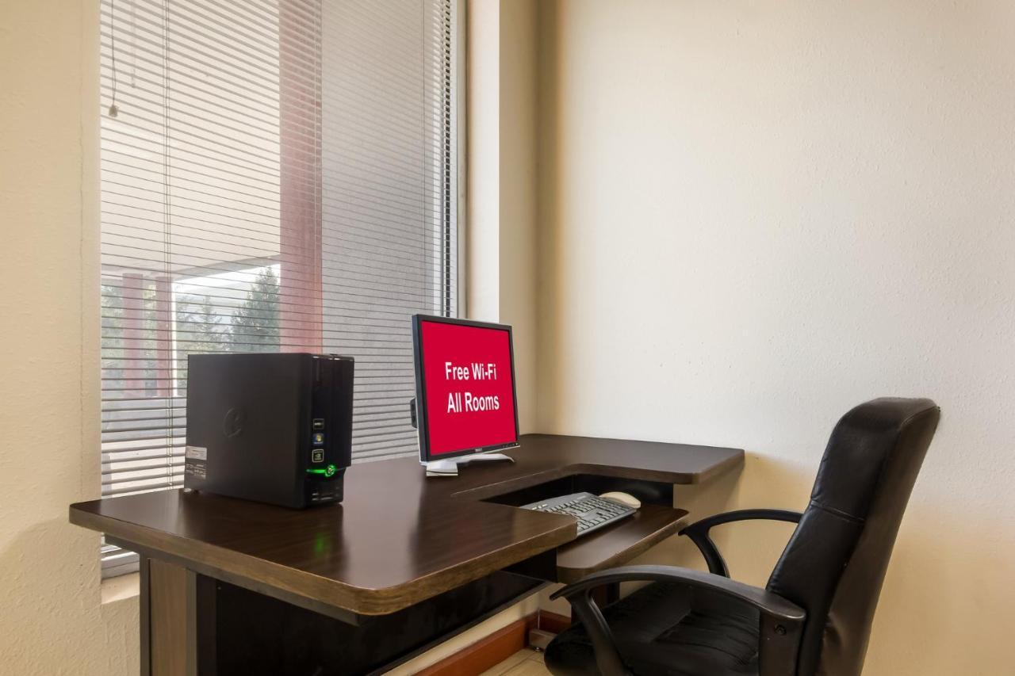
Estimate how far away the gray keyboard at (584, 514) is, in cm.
169.4
